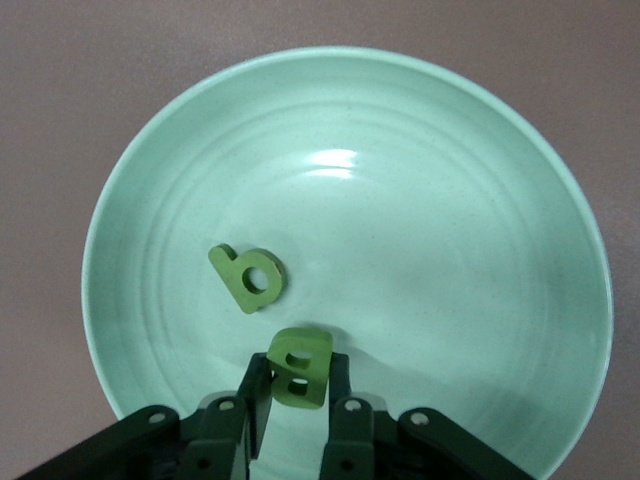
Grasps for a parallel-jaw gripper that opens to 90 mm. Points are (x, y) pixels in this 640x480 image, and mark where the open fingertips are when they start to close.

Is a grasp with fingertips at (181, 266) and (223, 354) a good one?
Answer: No

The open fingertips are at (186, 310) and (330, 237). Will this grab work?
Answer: Yes

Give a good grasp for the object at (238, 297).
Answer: [[209, 296], [297, 240]]

